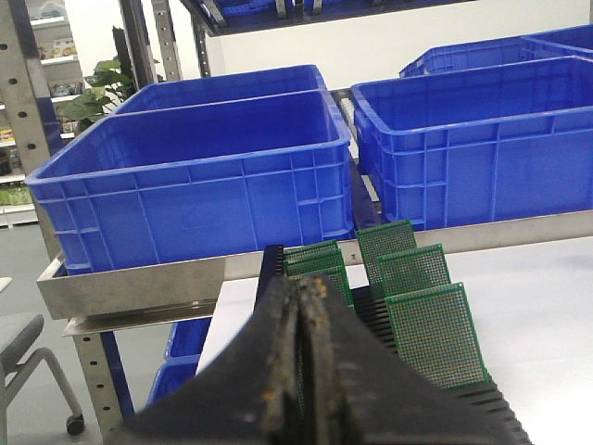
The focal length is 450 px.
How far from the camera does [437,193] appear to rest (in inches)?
24.00

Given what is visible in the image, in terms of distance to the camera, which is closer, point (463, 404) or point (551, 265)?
point (463, 404)

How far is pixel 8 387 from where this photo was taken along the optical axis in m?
1.13

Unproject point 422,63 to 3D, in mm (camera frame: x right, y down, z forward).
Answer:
(524, -576, 1904)

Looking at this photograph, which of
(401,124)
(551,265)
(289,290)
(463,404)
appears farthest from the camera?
(401,124)

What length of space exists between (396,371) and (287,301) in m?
0.04

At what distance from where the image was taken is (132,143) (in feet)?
2.85

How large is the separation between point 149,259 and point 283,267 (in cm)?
26.5

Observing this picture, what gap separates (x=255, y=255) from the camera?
63.0 cm

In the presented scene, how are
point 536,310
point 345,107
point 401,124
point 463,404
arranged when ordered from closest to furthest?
point 463,404, point 536,310, point 401,124, point 345,107

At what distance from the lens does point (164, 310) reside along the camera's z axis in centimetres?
66.9

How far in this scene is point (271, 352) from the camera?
0.259 ft

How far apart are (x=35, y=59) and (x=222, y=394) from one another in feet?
2.60

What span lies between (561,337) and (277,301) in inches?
16.70

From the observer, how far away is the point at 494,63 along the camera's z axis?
178.4 centimetres

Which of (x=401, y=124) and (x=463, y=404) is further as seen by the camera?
(x=401, y=124)

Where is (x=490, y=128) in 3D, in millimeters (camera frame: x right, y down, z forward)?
(242, -92, 572)

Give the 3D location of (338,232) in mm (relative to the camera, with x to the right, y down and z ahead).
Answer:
(57, 42, 629)

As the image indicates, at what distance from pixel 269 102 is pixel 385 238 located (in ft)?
1.49

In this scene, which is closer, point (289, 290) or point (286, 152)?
point (289, 290)

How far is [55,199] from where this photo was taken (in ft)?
1.91

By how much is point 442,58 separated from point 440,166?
1.37 metres

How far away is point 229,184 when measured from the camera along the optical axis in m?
0.59
